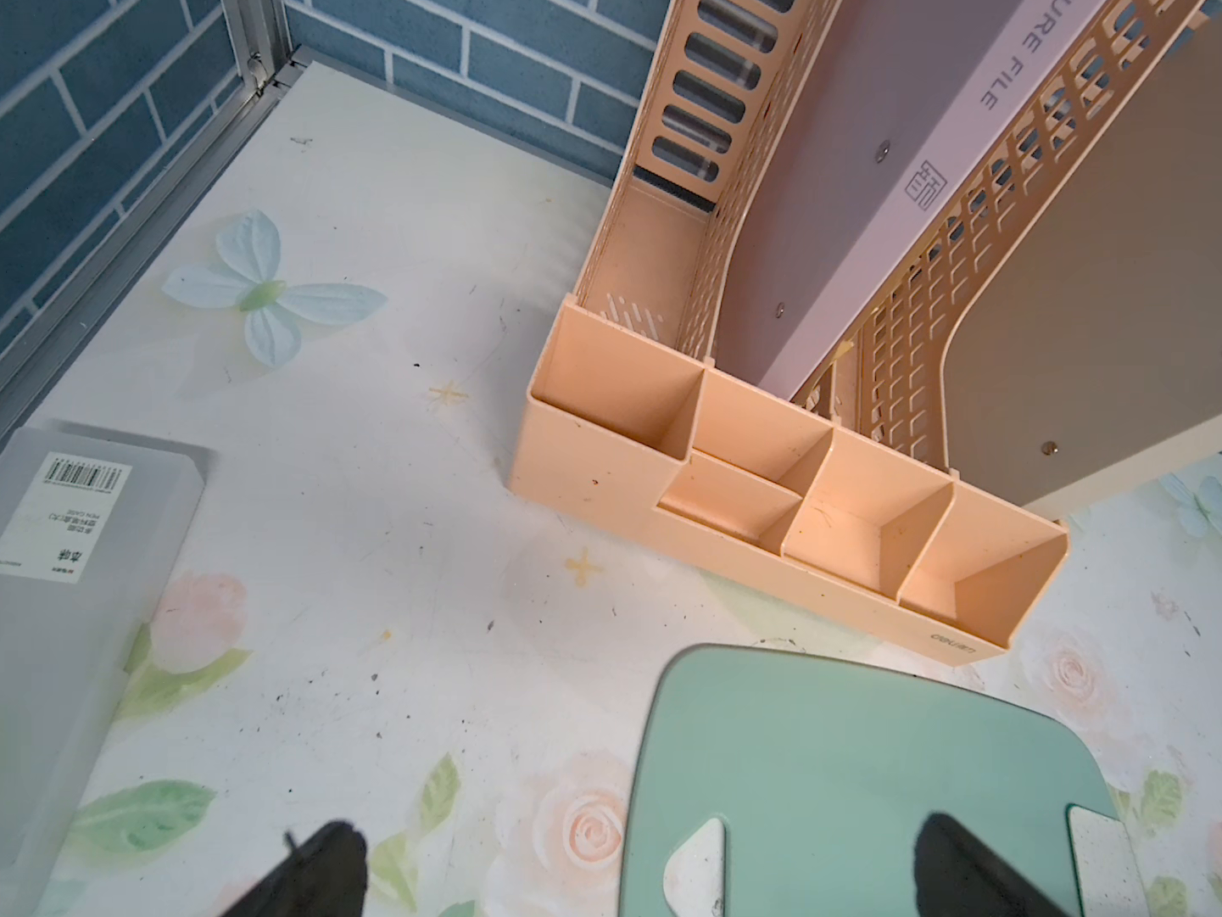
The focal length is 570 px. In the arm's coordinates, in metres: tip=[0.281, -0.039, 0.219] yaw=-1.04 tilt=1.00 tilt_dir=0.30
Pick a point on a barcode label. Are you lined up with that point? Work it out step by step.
Barcode label: pixel (61, 517)
Where the gripper would land if lowered straight down: (490, 829)
Offset right in the image ≈ -0.202 m
Offset up in the image ≈ 0.115 m
Image right, in the arm's axes = (cos(yaw), sin(yaw)) = (cos(-1.04), sin(-1.04)) = (0.506, -0.862)
Image up, in the arm's axes = (-sin(yaw), cos(yaw)) = (0.862, 0.506)
Move = offset right · image right + offset up · image up = -0.202 · (0.506, -0.862) + 0.115 · (0.862, 0.506) = (-0.003, 0.232) m
Goal = tip + move = (0.281, -0.039) + (-0.003, 0.232) = (0.278, 0.193) m
Length of the move = √((-0.003)² + 0.232²) = 0.232 m
Lined up (within 0.02 m)? 0.232 ≥ 0.02, so no
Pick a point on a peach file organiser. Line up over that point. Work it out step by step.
Peach file organiser: pixel (794, 471)
Where the gripper would land if lowered straight down: (490, 829)
Offset right in the image ≈ 0.150 m
Offset up in the image ≈ 0.174 m
Image right, in the arm's axes = (cos(yaw), sin(yaw)) = (cos(-1.04), sin(-1.04)) = (0.506, -0.862)
Image up, in the arm's axes = (-sin(yaw), cos(yaw)) = (0.862, 0.506)
Move = offset right · image right + offset up · image up = 0.150 · (0.506, -0.862) + 0.174 · (0.862, 0.506) = (0.226, -0.041) m
Goal = tip + move = (0.281, -0.039) + (0.226, -0.041) = (0.507, -0.080) m
Length of the move = √(0.226² + (-0.041)²) = 0.230 m
Lined up before the move (within 0.02 m)? 0.230 ≥ 0.02, so no
